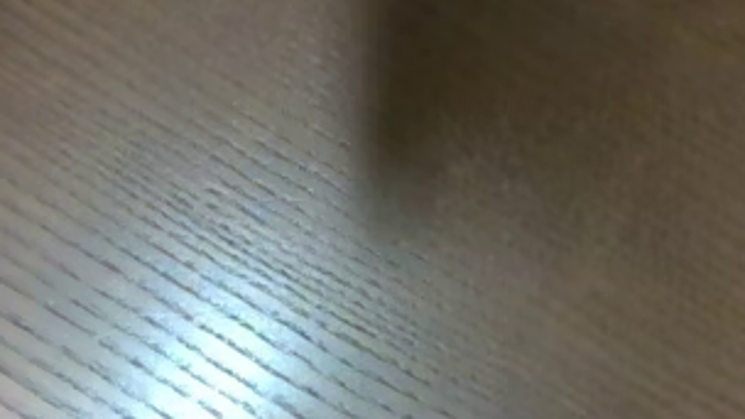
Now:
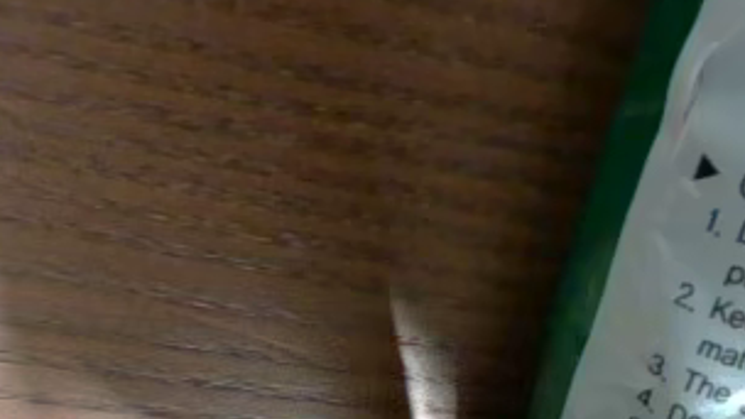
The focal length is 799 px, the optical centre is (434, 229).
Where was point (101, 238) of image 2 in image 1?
out of view
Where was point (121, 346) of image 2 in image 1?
out of view
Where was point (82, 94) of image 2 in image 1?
out of view
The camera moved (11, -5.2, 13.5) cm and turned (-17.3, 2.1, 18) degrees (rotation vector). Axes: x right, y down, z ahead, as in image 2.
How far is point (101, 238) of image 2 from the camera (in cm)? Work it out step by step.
In image 1: out of view, so can't triangulate
Depth by eye ≈ 7.6 cm
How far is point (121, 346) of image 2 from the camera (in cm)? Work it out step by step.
In image 1: out of view, so can't triangulate
Depth by eye ≈ 8.1 cm
